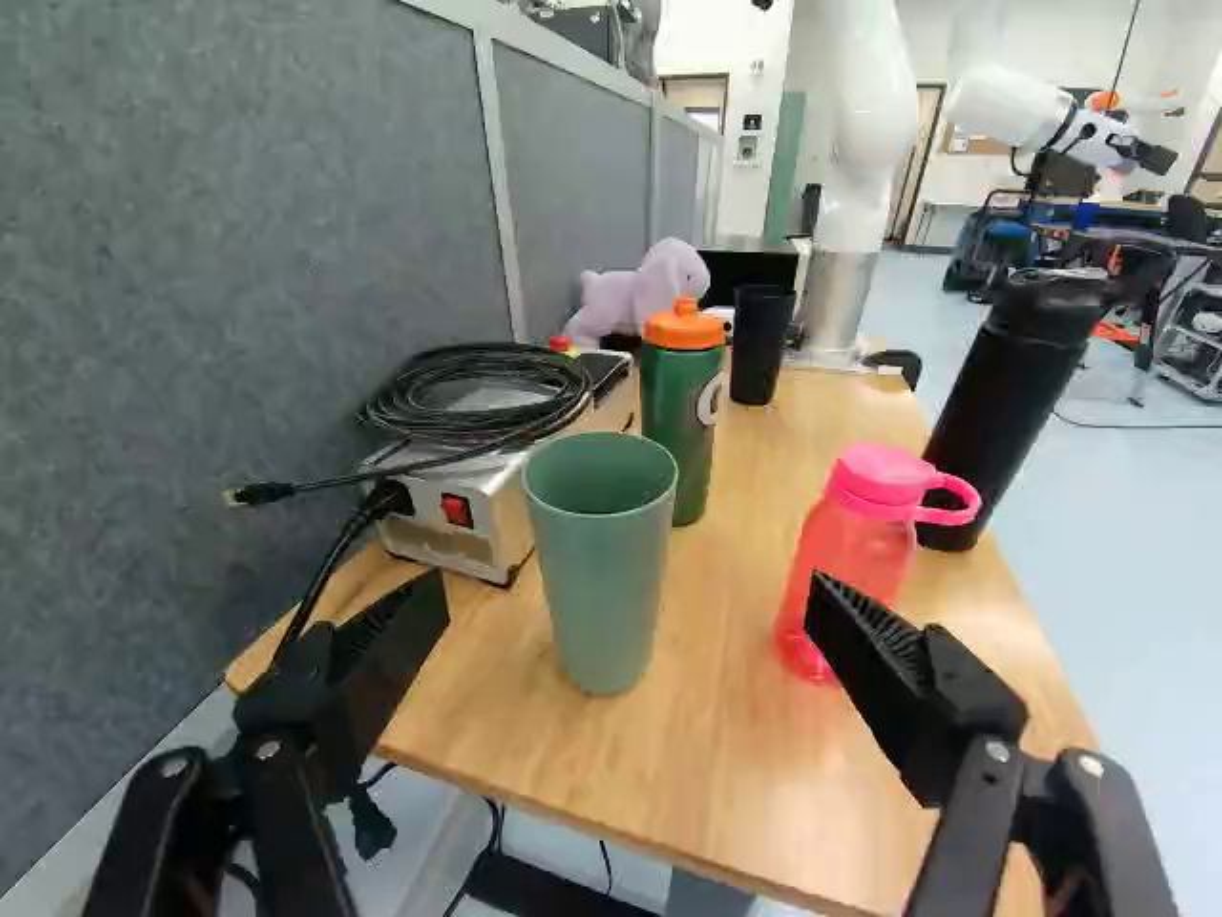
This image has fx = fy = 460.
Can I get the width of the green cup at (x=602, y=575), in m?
roughly 0.070 meters

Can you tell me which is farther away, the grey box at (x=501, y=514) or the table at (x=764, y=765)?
the grey box

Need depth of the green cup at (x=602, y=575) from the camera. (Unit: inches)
roughly 9.6 inches

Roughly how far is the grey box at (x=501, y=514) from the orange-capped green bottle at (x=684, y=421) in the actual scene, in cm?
roughly 17.4 centimeters

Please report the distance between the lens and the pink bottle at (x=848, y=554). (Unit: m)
roughly 0.267 meters

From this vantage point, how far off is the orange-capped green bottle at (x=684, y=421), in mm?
roughly 401 millimeters

